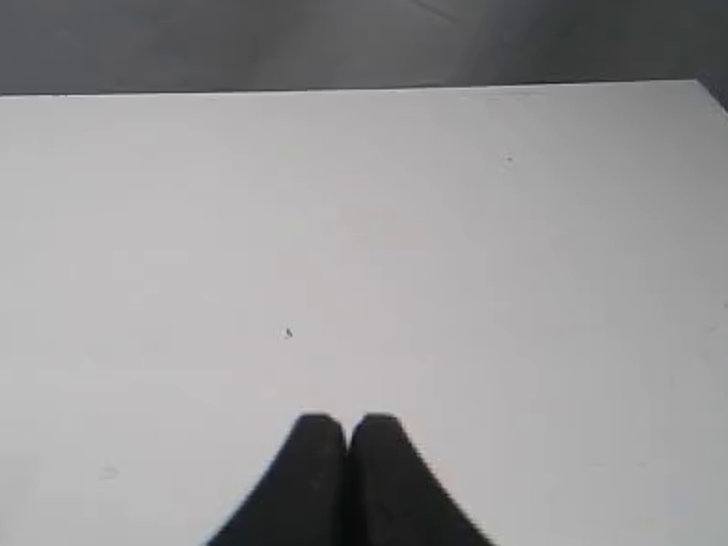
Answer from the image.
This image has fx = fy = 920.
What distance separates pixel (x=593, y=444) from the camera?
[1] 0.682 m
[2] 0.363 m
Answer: [2]
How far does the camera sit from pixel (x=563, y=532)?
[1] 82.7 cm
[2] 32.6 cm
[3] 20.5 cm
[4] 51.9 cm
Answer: [2]
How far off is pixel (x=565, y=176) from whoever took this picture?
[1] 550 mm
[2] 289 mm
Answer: [1]
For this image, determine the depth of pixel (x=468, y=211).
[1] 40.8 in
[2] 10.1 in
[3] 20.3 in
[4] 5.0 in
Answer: [3]
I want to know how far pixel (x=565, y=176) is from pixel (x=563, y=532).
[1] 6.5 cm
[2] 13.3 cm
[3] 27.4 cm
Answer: [3]
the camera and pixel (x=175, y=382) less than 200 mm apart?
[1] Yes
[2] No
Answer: [2]
